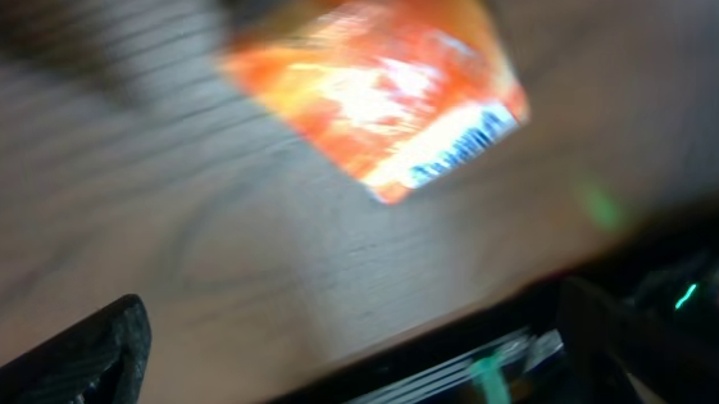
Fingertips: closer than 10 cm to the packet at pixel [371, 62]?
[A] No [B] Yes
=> B
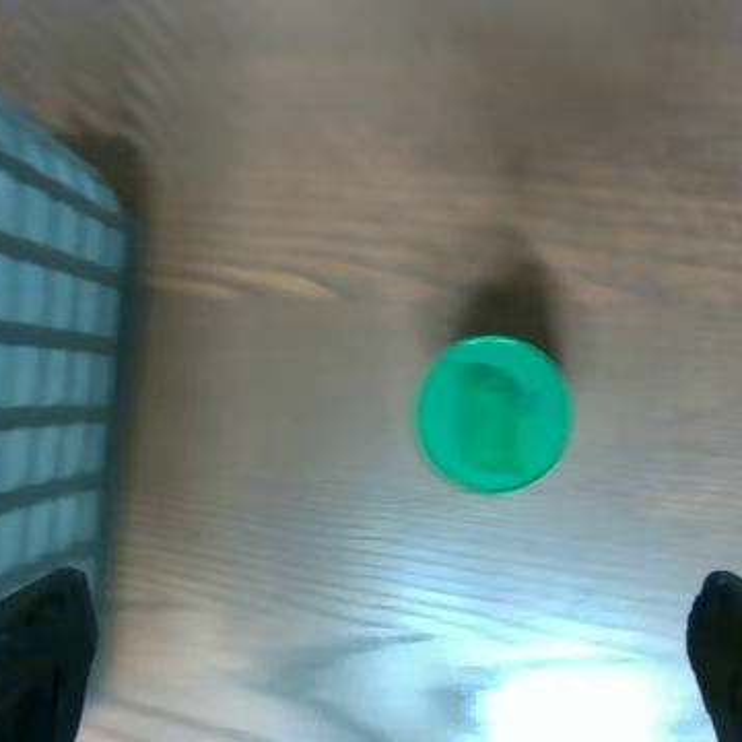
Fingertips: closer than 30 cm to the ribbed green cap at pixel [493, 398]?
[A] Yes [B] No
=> A
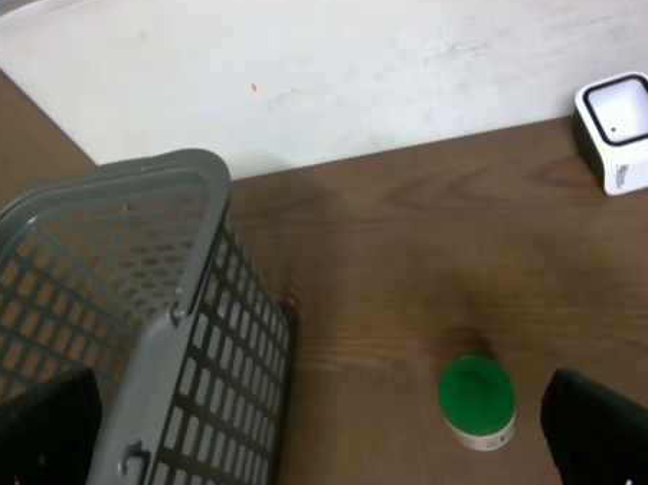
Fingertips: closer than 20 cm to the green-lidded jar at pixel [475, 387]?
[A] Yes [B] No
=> B
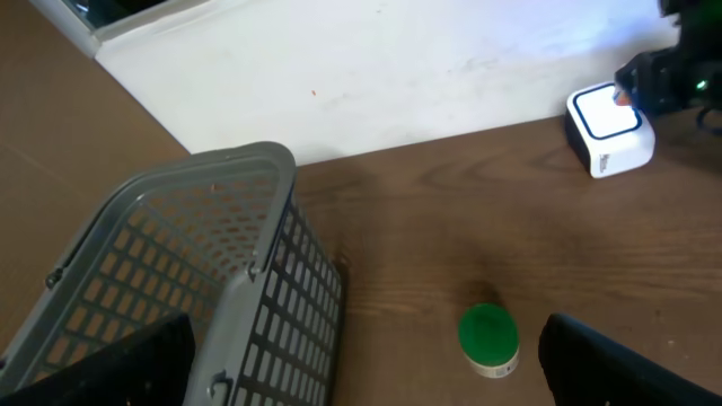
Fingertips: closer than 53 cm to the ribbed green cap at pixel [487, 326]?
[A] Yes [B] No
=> A
